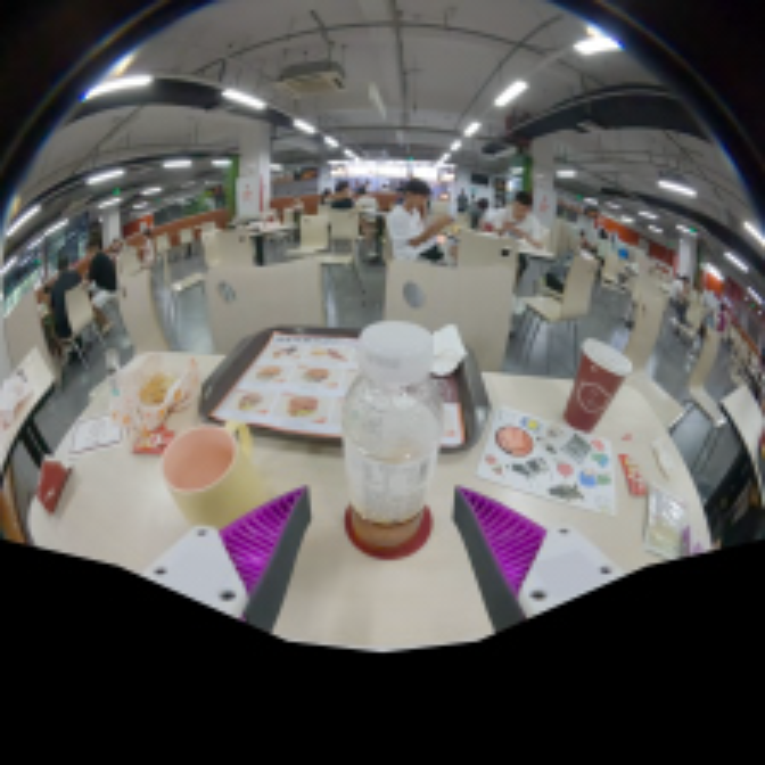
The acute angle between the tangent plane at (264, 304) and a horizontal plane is 78°.
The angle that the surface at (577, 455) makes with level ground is 0°.
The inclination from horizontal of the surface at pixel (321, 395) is 1°.
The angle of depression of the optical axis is 36°.
